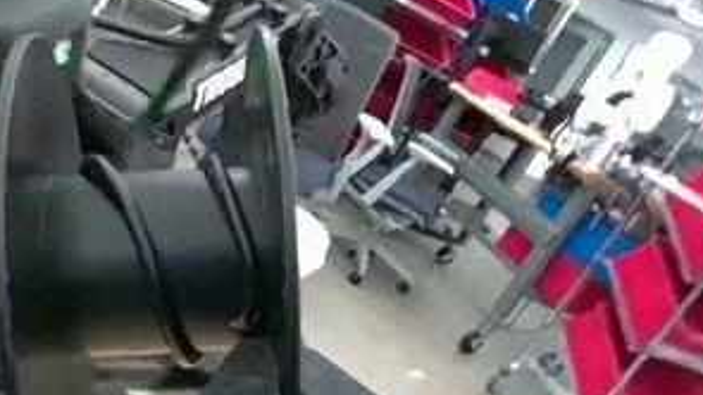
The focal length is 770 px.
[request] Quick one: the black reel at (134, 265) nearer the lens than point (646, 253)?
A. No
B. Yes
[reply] B. Yes
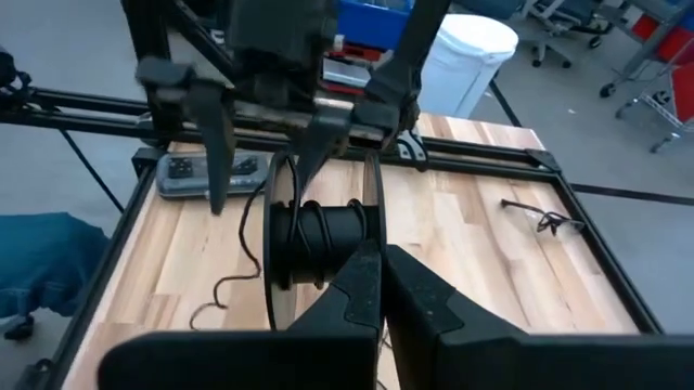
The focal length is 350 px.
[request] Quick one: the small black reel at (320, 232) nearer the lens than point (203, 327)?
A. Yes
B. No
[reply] A. Yes
